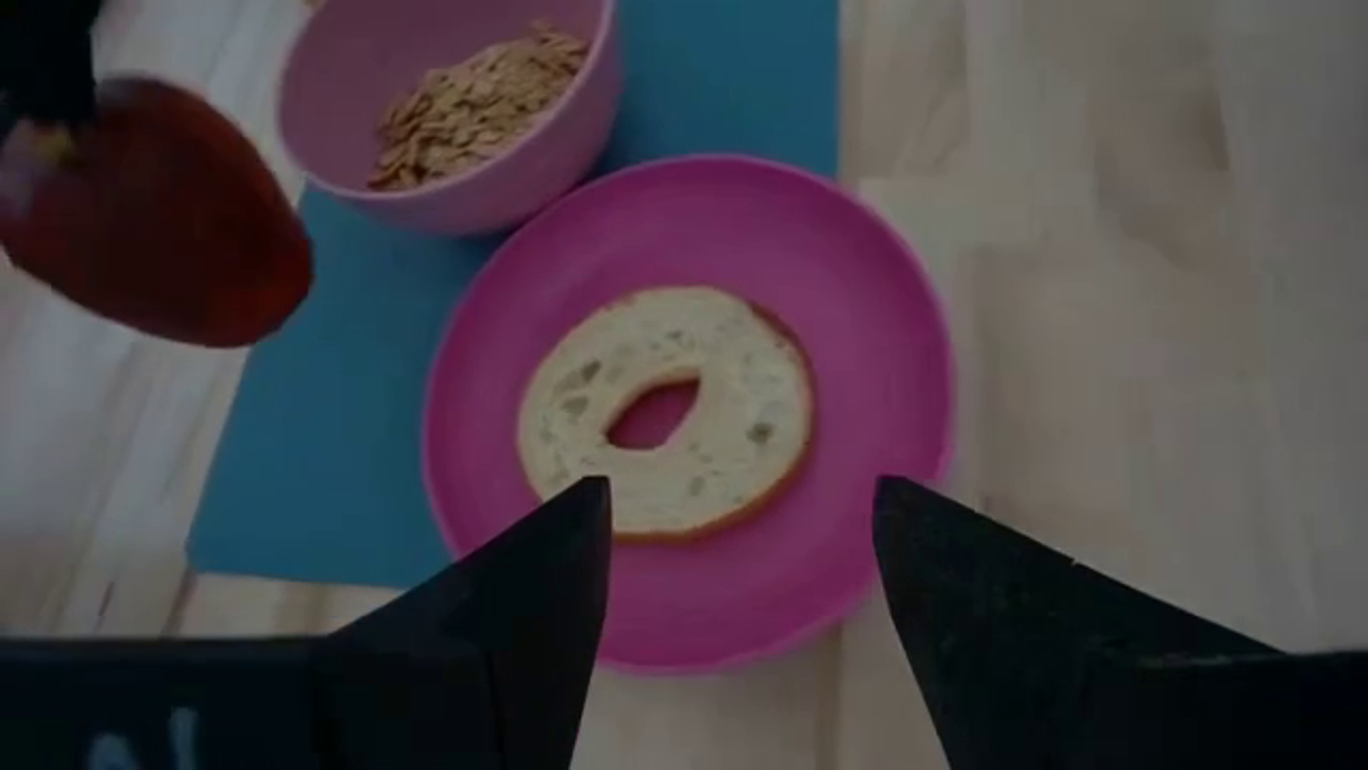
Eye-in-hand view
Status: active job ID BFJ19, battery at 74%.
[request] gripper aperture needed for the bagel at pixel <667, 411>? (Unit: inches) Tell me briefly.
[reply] Maybe 4.3 in.
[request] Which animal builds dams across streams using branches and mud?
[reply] The beaver
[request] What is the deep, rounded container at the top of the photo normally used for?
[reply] Holding food
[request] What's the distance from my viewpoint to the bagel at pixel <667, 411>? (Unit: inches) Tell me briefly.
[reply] Somewhere near 10.1 in.
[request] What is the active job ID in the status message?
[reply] The active job ID is BFJ19.
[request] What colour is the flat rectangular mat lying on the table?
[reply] Blue
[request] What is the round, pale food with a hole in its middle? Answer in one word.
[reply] Bagel
